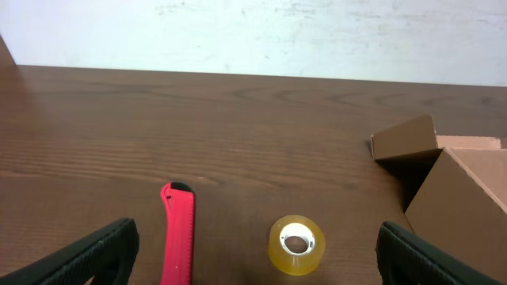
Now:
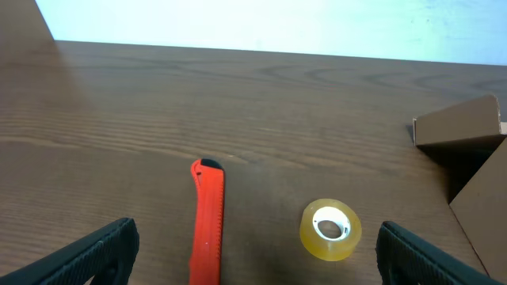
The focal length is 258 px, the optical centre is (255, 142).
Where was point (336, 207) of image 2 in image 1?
[301, 223]
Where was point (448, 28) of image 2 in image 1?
[398, 52]
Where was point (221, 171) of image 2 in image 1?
[191, 193]
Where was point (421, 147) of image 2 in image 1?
[379, 161]
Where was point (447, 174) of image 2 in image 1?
[403, 185]
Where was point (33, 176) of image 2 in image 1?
out of view
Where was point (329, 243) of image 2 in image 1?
[295, 258]
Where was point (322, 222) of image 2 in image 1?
[289, 238]
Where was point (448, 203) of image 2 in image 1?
[403, 212]
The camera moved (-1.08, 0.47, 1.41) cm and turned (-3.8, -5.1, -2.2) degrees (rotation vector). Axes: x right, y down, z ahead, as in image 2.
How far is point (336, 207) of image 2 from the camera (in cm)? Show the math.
In image 1: (301, 223)
Lens distortion: small
Without the rotation = (301, 223) rotated by (3.8, 5.1, 2.2) degrees = (321, 208)
Disparity in x = 321 − 336 = -15 px
Pixels from centre = 321 − 255 = 66 px
Depth = (focal length × move right − pixels from centre × move ahead) ÷ disparity = (258 × (-1.08) − 66 × 1.41) ÷ (-15) = (-278.64 − 93.06) ÷ (-15) = -371.7 ÷ (-15) = 24.8 cm
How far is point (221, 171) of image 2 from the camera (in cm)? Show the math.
In image 1: (191, 193)
Lens distortion: small
Without the rotation = (191, 193) rotated by (3.8, 5.1, 2.2) degrees = (214, 173)
Disparity in x = 214 − 221 = -7 px, too small to triangulate
Depth by eye ≈ 28.4 cm
